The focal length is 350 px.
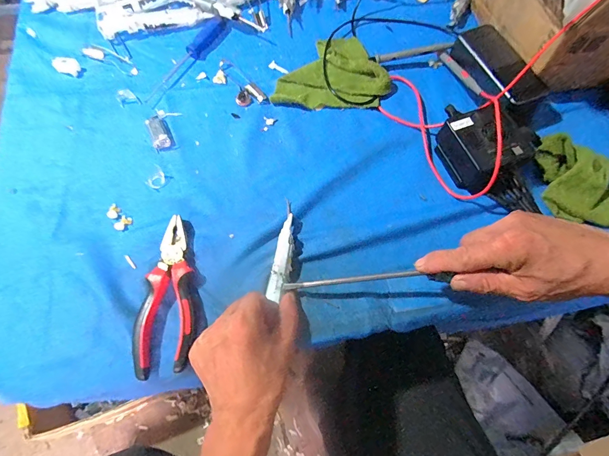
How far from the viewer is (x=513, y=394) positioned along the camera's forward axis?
87.7 cm

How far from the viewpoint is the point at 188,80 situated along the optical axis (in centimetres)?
48.4

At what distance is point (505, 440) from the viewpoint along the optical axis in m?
0.846

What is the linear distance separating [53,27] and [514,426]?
123.2cm

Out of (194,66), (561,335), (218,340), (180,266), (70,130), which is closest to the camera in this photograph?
(218,340)

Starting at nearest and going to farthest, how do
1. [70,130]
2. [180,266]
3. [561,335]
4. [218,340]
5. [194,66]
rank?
[218,340] < [180,266] < [70,130] < [194,66] < [561,335]

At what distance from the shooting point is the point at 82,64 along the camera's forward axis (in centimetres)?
50.1

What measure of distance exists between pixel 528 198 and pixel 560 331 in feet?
2.085

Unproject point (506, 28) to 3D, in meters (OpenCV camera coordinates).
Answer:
(0.266, -0.262, 0.460)

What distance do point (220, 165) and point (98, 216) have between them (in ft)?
0.489

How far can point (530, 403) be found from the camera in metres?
0.865

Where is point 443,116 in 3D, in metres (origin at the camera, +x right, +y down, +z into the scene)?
(0.178, -0.143, 0.450)

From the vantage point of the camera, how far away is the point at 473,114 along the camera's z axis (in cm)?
40.4

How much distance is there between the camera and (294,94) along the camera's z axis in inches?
18.37

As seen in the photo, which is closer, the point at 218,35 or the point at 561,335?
the point at 218,35

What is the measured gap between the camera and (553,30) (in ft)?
1.279

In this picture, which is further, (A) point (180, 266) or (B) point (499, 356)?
(B) point (499, 356)

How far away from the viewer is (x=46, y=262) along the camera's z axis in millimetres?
373

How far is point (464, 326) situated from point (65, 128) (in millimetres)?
956

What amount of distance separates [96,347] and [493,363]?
2.995ft

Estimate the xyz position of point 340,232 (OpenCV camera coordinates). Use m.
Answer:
(0.040, 0.005, 0.393)

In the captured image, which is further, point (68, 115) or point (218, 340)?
point (68, 115)
